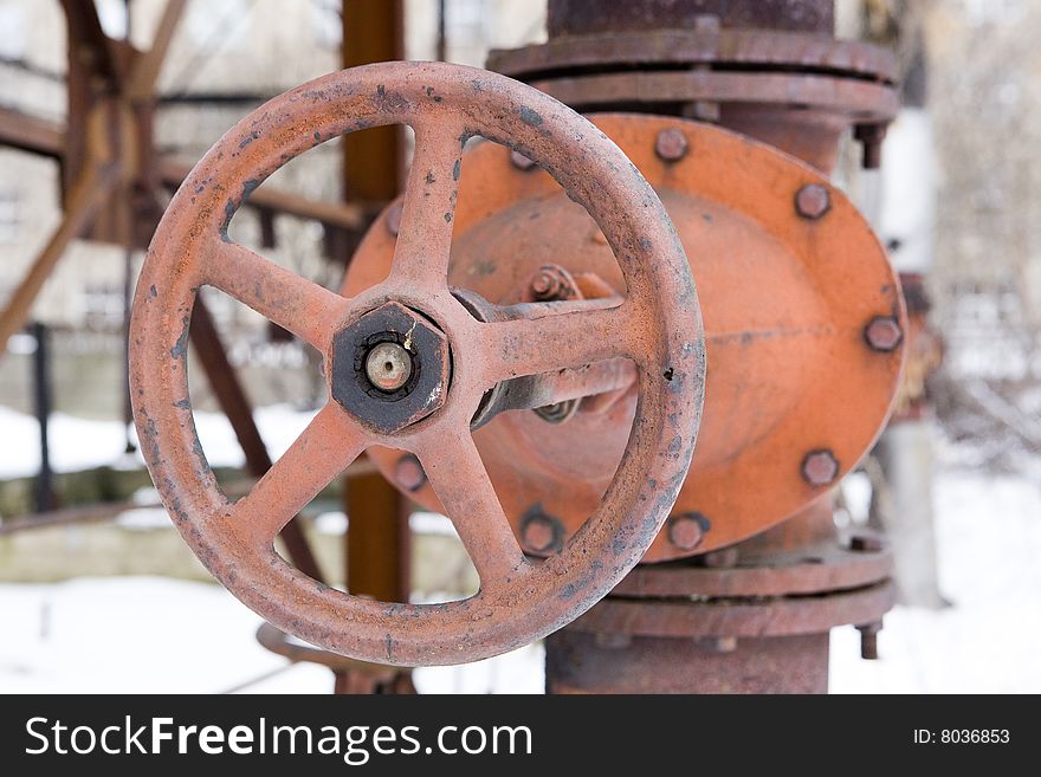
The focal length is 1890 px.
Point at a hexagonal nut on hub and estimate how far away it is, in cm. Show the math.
Pixel: (390, 368)
Edges: (375, 429), (405, 306)
Apparent size = sqrt((405 - 375)^2 + (429 - 306)^2) = 127 px
Physical size: about 6.5 cm
Depth = focal length * physical size / apparent size = 1890 * 6.5 / 127 = 96.7 cm
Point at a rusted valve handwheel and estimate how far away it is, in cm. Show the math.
Pixel: (433, 370)
Edges: (386, 68), (452, 659)
Apparent size = sqrt((452 - 386)^2 + (659 - 68)^2) = 595 px
Physical size: about 31.6 cm
Depth = focal length * physical size / apparent size = 1890 * 31.6 / 595 = 100.4 cm
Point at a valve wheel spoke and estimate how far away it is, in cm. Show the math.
Pixel: (430, 206)
Edges: (416, 286), (445, 118)
Apparent size = sqrt((445 - 416)^2 + (286 - 118)^2) = 170 px
Physical size: about 9.2 cm
Depth = focal length * physical size / apparent size = 1890 * 9.2 / 170 = 102.3 cm
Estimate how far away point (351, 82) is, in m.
1.018
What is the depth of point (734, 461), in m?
1.289
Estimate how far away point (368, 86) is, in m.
1.016
